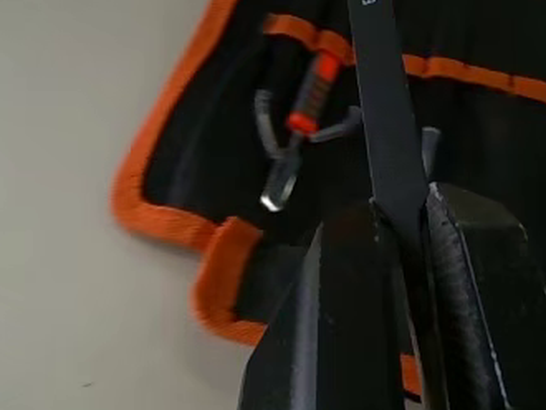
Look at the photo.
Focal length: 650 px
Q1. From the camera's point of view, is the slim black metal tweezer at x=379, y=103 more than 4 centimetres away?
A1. yes

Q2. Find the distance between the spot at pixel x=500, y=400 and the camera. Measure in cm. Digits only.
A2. 5.8

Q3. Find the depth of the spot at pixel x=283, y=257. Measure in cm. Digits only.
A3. 18.9

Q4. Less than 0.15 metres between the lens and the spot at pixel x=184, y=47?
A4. no

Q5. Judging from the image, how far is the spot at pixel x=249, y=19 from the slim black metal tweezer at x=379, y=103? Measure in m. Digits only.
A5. 0.150

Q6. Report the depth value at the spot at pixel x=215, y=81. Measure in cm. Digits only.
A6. 23.0

